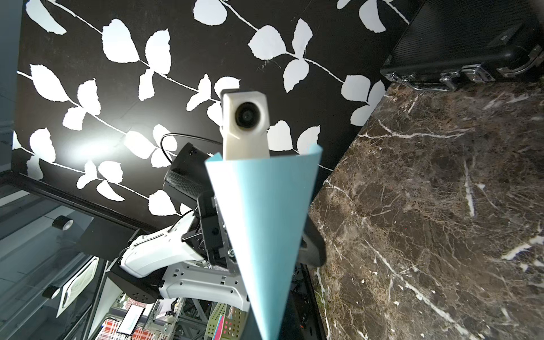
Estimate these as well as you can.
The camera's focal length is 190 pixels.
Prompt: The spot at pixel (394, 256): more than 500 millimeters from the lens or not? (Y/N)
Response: N.

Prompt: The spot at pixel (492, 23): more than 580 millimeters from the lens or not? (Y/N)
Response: N.

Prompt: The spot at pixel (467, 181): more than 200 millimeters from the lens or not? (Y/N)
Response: Y.

